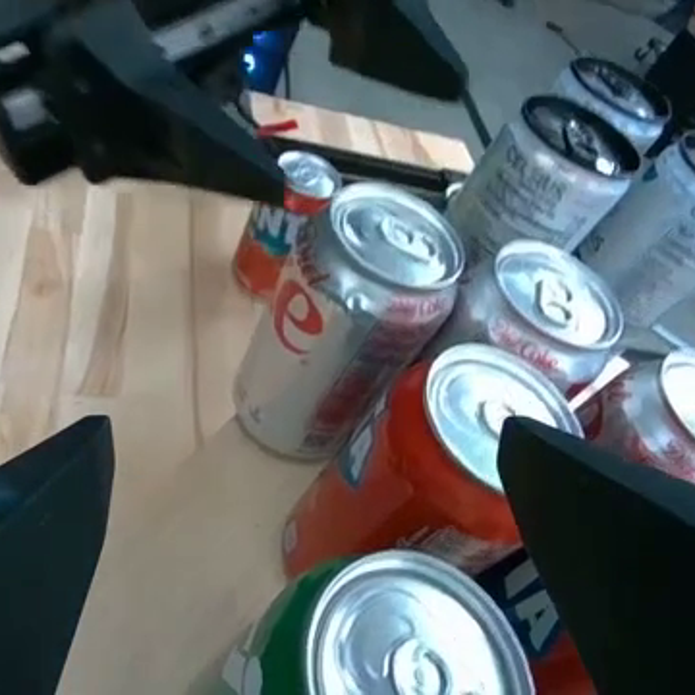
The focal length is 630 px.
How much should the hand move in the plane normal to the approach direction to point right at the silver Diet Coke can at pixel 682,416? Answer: Aligning the claw with the silver Diet Coke can at pixel 682,416 in the gripper's own frame takes 0.133 m right and 0.044 m down.
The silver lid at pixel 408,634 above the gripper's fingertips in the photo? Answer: No.
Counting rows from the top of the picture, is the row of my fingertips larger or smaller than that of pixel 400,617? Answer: The row number is smaller for the fingertips.
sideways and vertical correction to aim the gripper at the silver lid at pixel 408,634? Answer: Move 0.021 m right and 0.052 m down to align with the silver lid at pixel 408,634.
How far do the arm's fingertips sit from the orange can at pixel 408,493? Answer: 0.087 m, roughly.
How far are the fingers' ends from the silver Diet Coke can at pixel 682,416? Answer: I'd put it at 0.170 m.
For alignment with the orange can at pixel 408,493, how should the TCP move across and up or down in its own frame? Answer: The in-plane displacement from the gripper axis to the orange can at pixel 408,493 amounts to 0.032 m right and 0.052 m down.
